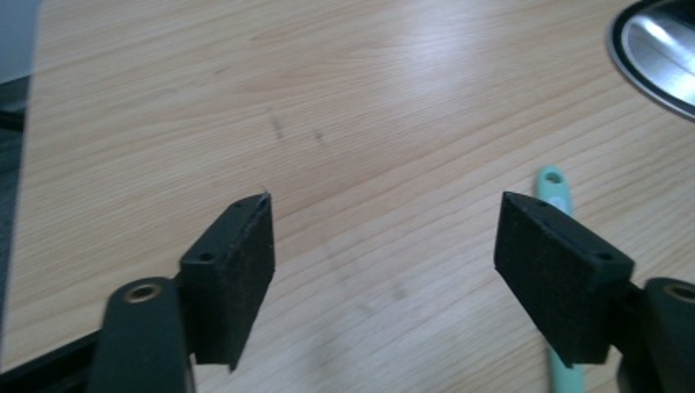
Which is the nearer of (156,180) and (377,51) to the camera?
(156,180)

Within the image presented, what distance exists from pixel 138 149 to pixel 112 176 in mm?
22

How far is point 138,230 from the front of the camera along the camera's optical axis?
0.610ft

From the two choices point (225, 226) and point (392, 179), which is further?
point (392, 179)

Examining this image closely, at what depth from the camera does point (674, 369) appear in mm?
50

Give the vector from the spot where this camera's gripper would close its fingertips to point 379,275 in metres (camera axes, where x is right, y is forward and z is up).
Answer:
(0.005, 0.047, -0.028)

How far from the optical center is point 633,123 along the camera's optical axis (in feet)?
0.644

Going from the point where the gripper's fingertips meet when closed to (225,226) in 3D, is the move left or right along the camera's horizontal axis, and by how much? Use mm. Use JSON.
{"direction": "left", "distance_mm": 37}

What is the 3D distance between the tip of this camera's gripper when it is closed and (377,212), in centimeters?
6.6

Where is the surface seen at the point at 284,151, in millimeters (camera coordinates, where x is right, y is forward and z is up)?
(-37, 207, 26)

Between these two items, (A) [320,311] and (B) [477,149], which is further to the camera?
(B) [477,149]

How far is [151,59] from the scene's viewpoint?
269 millimetres

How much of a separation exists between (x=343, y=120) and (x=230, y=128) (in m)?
0.071

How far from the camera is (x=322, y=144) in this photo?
0.207 m

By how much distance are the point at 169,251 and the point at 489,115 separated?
0.625 feet

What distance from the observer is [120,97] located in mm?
248

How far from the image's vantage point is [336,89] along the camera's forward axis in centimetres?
23.3

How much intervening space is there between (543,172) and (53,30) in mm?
398

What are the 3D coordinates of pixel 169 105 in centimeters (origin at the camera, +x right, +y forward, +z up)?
(-12.0, 23.9, 6.2)

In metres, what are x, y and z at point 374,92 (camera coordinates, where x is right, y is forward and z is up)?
(0.017, 0.228, 0.067)

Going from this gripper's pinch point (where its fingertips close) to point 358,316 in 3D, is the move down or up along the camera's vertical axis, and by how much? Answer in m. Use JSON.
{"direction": "down", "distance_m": 0.044}

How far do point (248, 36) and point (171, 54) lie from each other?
0.197 ft

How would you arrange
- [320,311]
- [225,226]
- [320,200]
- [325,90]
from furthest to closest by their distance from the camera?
1. [325,90]
2. [320,200]
3. [320,311]
4. [225,226]

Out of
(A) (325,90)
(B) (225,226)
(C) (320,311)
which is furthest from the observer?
(A) (325,90)

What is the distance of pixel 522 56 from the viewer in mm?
235

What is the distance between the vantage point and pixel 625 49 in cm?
22.6

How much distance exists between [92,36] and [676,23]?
1.418 ft
